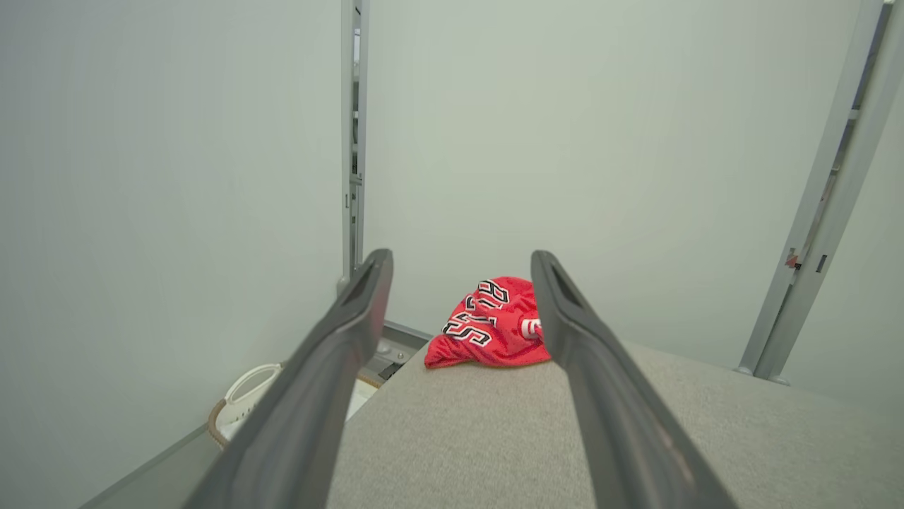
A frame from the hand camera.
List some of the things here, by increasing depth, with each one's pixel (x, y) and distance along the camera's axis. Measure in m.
red jersey: [497, 324]; 0.438 m
white laundry basket: [245, 394]; 0.657 m

